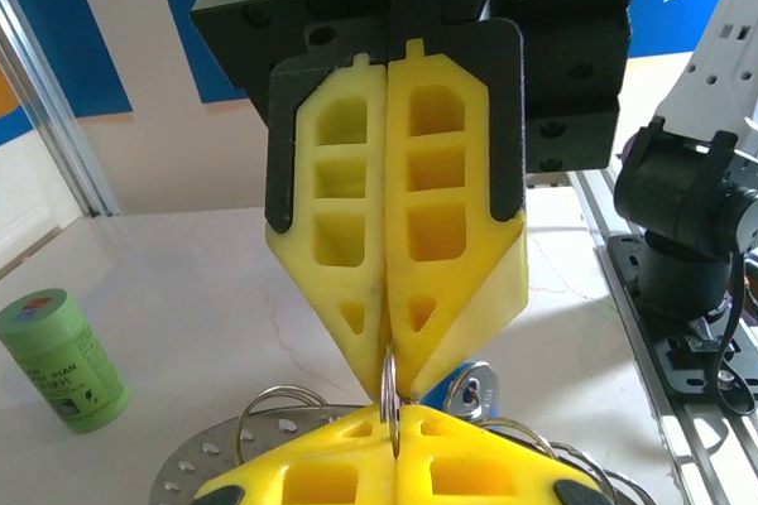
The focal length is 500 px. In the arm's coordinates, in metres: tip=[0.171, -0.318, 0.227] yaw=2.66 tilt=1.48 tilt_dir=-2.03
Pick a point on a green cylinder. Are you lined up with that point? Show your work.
Green cylinder: at (43, 328)
Going straight down, the gripper lands at: (399, 431)
Offset right in the image ≈ -0.262 m
Offset up in the image ≈ 0.196 m
Image right, in the arm's axes = (cos(yaw), sin(yaw)) = (cos(2.66), sin(2.66)) = (-0.886, 0.463)
Image up, in the arm's axes = (-sin(yaw), cos(yaw)) = (-0.463, -0.886)
Move = offset right * image right + offset up * image up = -0.262 * (-0.886, 0.463) + 0.196 * (-0.463, -0.886) = (0.141, -0.295) m
New position = tip + move = (0.171, -0.318) + (0.141, -0.295) = (0.312, -0.613) m
Distance to move = sqrt(0.141^2 + (-0.295)^2) = 0.327 m
Lined up (within 0.02 m)? 0.327 >= 0.02, so no
